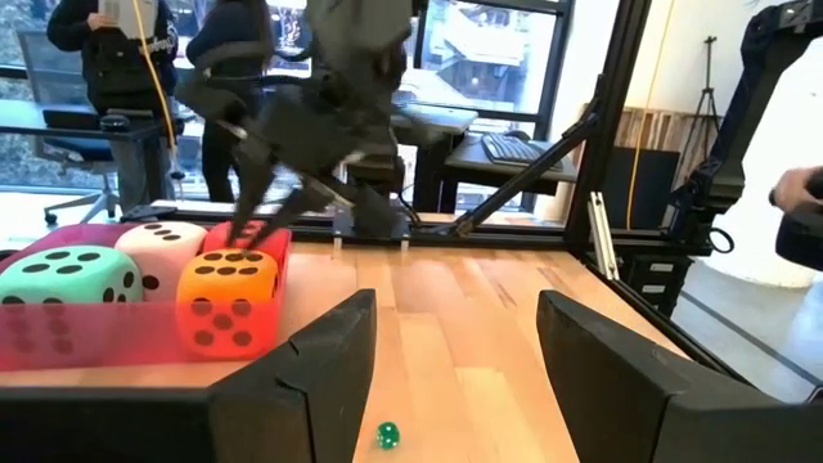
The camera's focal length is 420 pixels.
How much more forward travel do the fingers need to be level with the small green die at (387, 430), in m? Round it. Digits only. 0.16
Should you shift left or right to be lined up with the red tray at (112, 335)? left
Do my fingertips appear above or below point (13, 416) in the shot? above
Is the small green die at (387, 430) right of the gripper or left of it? left
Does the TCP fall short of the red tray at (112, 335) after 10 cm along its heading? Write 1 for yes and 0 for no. 1
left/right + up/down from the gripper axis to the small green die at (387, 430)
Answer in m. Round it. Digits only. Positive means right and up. [-0.03, -0.20]
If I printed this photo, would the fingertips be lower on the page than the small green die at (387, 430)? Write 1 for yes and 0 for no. 0
